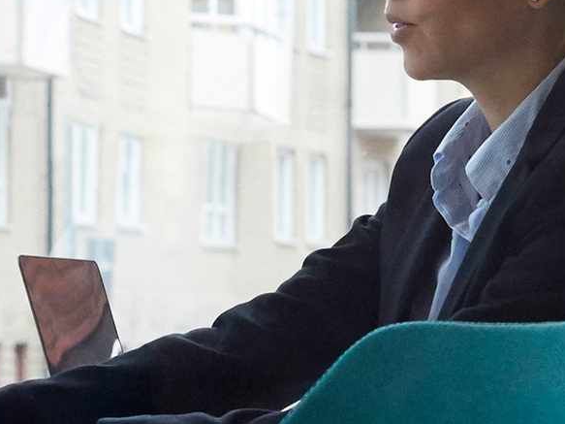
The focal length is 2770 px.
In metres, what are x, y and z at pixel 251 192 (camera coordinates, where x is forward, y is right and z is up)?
(12.31, -0.14, 0.09)

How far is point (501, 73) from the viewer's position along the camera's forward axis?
2.49 metres

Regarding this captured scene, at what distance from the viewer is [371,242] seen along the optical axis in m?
2.63

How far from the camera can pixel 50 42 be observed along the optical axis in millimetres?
8027

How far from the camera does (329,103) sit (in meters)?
6.26

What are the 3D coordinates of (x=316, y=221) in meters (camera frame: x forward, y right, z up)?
(9.61, 0.11, -0.03)

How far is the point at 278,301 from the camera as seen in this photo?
2.59 m

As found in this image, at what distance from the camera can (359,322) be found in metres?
2.59

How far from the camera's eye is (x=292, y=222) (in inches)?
382

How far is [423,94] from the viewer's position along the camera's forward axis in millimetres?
2797

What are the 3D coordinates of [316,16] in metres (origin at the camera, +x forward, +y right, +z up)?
(11.31, 0.13, 0.80)

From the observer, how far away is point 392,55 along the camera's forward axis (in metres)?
2.65
